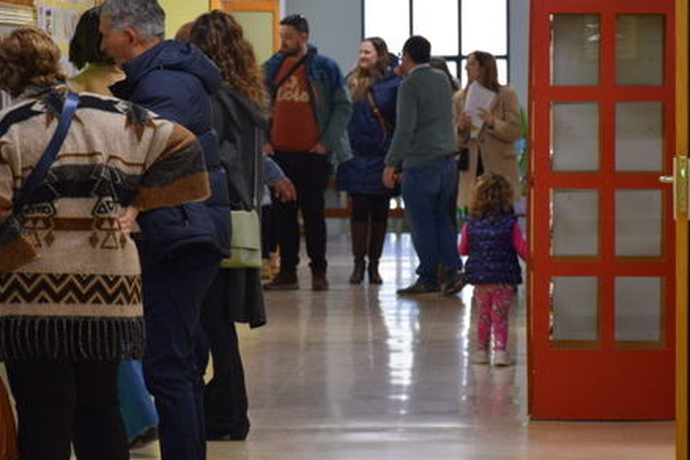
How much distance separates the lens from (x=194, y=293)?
821 centimetres

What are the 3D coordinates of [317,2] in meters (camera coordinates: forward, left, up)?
(35.06, 0.32, 2.64)

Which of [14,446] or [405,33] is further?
[405,33]

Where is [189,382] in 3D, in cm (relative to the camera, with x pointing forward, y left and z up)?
(822, 42, -41)

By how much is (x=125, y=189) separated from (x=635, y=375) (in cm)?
411

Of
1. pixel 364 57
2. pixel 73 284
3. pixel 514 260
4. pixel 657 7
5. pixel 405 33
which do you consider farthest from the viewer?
pixel 405 33

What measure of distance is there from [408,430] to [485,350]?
2.92 metres

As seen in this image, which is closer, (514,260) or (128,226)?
(128,226)

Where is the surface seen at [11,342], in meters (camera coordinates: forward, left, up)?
(7.32, 0.81, -0.27)

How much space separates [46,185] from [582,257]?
4336 millimetres

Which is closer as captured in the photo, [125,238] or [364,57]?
[125,238]

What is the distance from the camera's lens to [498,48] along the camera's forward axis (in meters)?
35.5

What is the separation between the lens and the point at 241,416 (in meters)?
10.7

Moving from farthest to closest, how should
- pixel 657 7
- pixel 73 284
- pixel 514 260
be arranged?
pixel 514 260 > pixel 657 7 > pixel 73 284

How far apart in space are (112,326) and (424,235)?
11.0m

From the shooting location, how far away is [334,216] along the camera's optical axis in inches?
1031

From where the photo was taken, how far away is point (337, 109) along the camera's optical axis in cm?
1872

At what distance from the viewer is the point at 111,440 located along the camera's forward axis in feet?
25.2

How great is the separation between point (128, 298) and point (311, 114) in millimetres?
11238

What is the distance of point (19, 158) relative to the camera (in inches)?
286

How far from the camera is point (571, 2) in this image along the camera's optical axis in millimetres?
11150

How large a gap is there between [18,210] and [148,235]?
0.69 metres

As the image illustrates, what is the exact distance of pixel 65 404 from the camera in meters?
7.50
